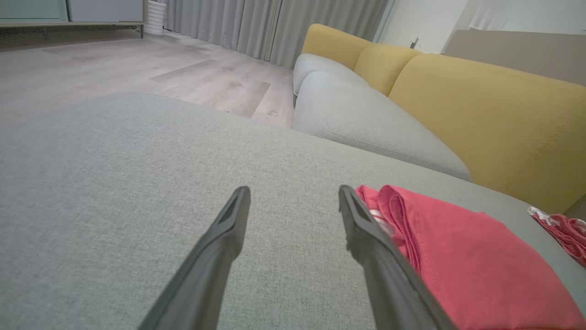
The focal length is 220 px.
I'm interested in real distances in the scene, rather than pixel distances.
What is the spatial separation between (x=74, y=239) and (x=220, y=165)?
14.5cm

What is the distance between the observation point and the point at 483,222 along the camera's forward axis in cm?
22.7

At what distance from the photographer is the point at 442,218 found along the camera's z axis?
0.221m

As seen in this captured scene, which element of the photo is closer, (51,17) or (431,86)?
(431,86)

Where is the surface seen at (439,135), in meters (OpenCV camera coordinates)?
(0.646, -0.174, 0.969)

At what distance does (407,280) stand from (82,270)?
0.196m

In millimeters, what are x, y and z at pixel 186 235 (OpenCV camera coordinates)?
(-88, 50, 184)

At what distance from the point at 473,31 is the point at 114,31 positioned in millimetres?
3230

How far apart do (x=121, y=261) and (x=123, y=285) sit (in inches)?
0.72

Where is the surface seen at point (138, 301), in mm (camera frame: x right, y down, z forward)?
(-100, 82, 141)

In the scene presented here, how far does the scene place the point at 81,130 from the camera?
26.3cm

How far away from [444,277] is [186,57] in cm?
265.5

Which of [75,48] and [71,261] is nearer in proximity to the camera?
[71,261]

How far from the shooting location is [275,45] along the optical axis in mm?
3303

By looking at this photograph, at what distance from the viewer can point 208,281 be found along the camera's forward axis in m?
0.062

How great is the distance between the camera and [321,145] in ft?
1.358

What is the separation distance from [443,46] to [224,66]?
6.457 ft

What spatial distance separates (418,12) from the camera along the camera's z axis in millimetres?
2084

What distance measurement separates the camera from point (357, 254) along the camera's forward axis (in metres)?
0.083

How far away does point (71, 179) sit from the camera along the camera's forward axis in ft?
0.648

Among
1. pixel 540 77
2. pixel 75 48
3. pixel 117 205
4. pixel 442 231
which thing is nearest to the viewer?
pixel 117 205

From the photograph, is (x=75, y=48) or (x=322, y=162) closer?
(x=322, y=162)

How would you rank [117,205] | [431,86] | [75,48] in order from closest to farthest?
[117,205] < [431,86] < [75,48]
